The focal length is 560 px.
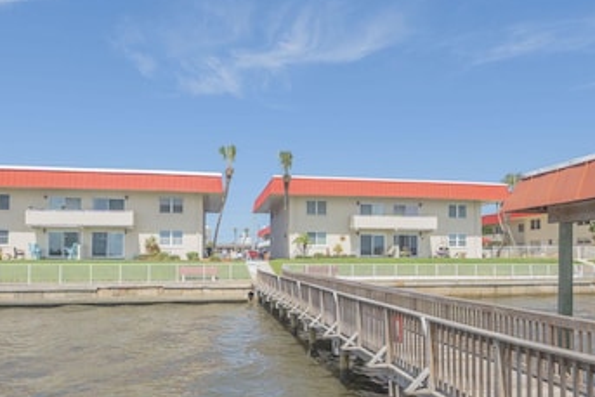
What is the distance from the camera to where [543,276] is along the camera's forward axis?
3428cm

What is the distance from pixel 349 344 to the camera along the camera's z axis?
426 inches

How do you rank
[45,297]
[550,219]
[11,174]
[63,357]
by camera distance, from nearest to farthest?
1. [550,219]
2. [63,357]
3. [45,297]
4. [11,174]

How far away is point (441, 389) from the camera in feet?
23.1

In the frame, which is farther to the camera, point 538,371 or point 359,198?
point 359,198

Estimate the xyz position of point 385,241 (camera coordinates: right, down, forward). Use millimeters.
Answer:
(7476, 3795, 47750)

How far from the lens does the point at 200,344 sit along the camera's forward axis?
16.3 meters

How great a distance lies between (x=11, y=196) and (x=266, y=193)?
62.7 feet

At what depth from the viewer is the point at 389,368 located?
857cm

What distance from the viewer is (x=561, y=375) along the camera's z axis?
4699 millimetres

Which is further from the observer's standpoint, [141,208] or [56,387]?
[141,208]

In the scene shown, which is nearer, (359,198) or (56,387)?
(56,387)

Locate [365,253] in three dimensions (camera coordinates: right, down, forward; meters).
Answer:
(5.70, 4.81, 47.51)

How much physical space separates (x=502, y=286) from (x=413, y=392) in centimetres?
2838

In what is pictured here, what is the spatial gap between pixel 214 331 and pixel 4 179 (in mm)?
27883

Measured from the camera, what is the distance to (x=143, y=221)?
42349 millimetres

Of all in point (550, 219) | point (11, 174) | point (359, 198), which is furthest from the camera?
point (359, 198)

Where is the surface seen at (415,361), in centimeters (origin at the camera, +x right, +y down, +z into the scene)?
(172, 240, 808)

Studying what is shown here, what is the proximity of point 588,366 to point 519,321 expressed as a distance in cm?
511

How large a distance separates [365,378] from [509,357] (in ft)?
22.9

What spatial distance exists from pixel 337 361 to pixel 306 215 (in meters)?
33.3

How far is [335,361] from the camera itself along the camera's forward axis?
1367 centimetres

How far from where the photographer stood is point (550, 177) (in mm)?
9298
